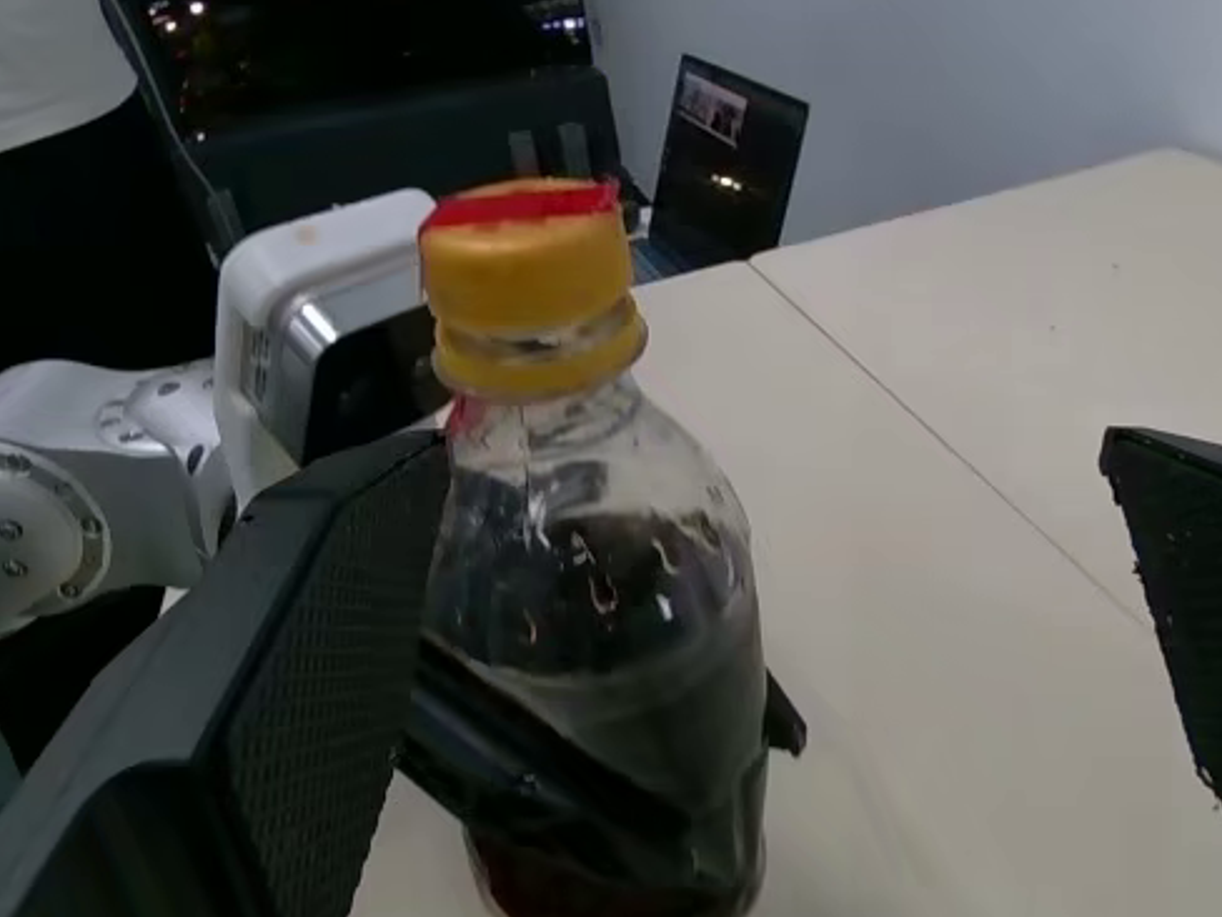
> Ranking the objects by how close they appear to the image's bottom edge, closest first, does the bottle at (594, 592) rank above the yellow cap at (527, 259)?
yes
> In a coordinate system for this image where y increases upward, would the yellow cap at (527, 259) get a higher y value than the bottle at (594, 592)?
yes
